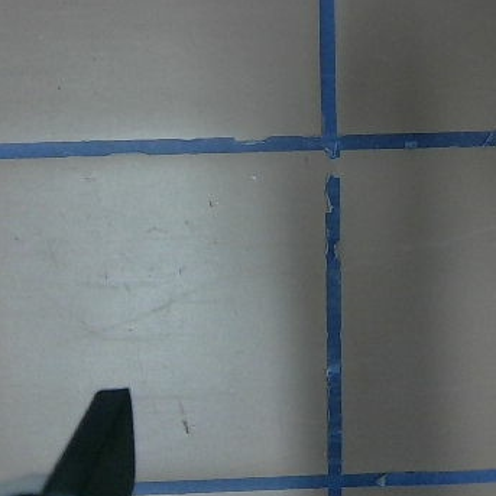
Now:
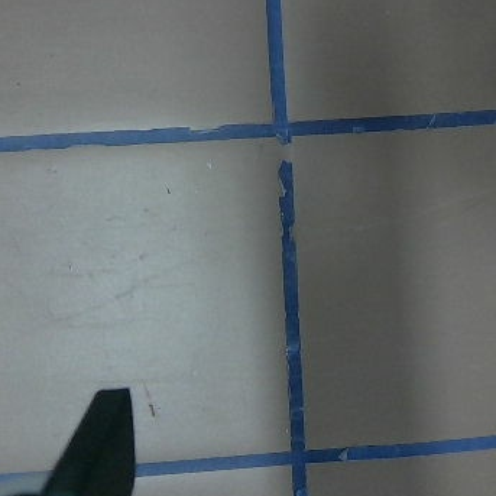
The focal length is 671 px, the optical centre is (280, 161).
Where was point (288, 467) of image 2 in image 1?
[324, 491]
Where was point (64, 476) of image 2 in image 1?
on the gripper
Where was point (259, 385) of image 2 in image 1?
[297, 406]
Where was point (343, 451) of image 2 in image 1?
[381, 477]
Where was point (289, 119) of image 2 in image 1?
[339, 132]
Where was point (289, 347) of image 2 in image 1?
[330, 369]
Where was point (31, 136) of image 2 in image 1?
[70, 143]
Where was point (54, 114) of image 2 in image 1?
[94, 121]
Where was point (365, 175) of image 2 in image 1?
[416, 193]
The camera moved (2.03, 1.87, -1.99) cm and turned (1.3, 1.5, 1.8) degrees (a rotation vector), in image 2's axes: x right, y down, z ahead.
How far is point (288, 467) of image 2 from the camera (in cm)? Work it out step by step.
In image 1: (324, 491)
Lens distortion: small
With the camera's turn undone = (324, 491) rotated by (-1.3, -1.5, -1.8) degrees = (317, 508)
Parallax in y = 508 − 467 = 41 px
Pixels from centre = 508 − 161 = 347 px
Depth = (focal length × move down − pixels from centre × move ahead) / parallax = (671 × 1.87 − 347 × (-1.99)) / 41 = (1254.77 − (-690.53)) / 41 = 1945.3 / 41 = 47.4 cm
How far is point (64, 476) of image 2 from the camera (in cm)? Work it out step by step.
In image 1: it moves with the camera, so can't triangulate
Depth by eye ≈ 11.3 cm
